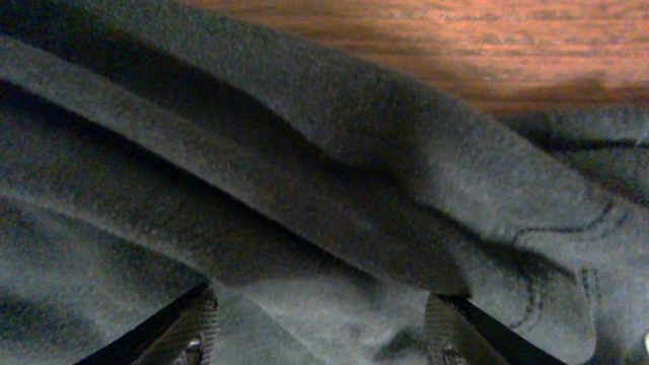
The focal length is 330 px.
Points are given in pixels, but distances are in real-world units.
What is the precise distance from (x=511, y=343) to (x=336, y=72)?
68mm

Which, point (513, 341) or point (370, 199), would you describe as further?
point (370, 199)

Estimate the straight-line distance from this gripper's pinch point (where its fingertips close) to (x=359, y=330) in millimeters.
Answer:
18

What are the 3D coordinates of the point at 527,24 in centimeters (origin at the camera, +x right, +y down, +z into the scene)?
(5.7, -4.3, 9.0)

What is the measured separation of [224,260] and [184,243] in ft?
0.037

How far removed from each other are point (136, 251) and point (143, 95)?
4.6 centimetres

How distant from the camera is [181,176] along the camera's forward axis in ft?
0.297

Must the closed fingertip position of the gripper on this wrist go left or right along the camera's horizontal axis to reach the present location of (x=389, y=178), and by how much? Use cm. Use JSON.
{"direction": "right", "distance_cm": 1.9}

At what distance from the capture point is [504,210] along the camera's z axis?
0.088 metres

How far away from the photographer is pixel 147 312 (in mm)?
103

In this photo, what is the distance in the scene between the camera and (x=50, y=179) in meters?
0.082

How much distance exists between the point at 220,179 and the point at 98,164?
33 mm

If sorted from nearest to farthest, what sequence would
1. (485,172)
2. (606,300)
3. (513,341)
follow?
(513,341) < (485,172) < (606,300)

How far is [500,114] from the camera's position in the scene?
96 mm

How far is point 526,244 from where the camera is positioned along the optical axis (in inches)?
3.70

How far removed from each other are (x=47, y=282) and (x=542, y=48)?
163 millimetres

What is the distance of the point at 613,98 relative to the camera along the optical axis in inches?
3.75

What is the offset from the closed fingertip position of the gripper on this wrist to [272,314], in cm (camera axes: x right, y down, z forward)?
(-1.4, 0.5, 0.3)

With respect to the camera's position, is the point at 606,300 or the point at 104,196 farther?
the point at 606,300

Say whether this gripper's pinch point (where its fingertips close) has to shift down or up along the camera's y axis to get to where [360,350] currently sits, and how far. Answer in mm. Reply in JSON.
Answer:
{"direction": "down", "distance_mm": 21}

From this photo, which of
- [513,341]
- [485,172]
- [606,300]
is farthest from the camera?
[606,300]

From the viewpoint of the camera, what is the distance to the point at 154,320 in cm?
6.9

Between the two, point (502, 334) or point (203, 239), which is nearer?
point (502, 334)

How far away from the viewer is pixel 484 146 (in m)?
0.080

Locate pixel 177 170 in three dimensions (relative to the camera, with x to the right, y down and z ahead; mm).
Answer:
(-40, -3, 91)

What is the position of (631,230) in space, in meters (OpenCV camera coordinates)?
(0.082, 0.013, 0.086)
